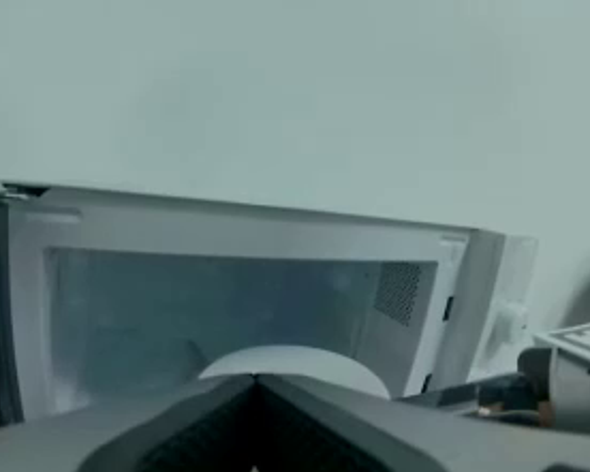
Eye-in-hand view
Looking at pixel x=131, y=92 and pixel x=35, y=274, the one further back is pixel x=131, y=92.
The distance of pixel x=24, y=387 from pixel x=35, y=274 is about 7cm.
From pixel x=116, y=56 to pixel x=131, y=92 it is 9cm.
As for pixel x=231, y=404 and pixel x=524, y=197, the farther away is pixel x=524, y=197.
The z-distance from the camera to pixel x=358, y=58 is 69cm.
The distance of pixel x=524, y=197 from pixel x=358, y=58 is about 62cm.
In this image, the depth of pixel x=24, y=387 is roughly 13cm.
The distance between the lens and pixel x=116, y=56 is 57cm.
